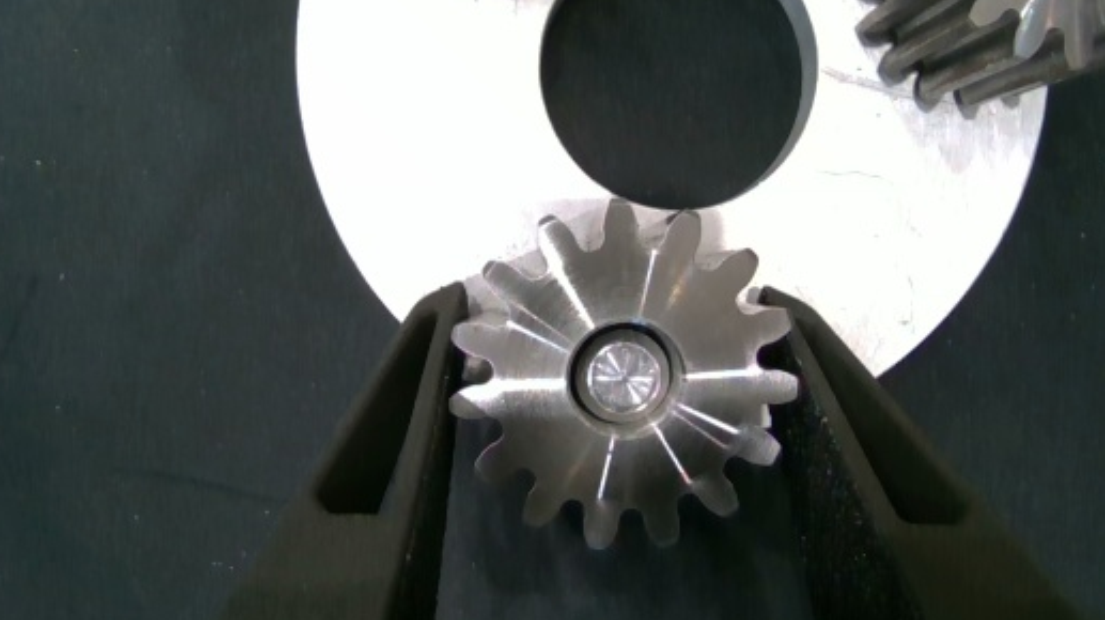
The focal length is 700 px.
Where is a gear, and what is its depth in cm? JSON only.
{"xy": [625, 394], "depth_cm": 10.1}
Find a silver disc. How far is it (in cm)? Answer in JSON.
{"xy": [873, 221], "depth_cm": 12.8}
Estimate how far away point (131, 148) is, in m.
0.132
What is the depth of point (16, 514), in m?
0.138
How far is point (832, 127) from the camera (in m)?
0.127
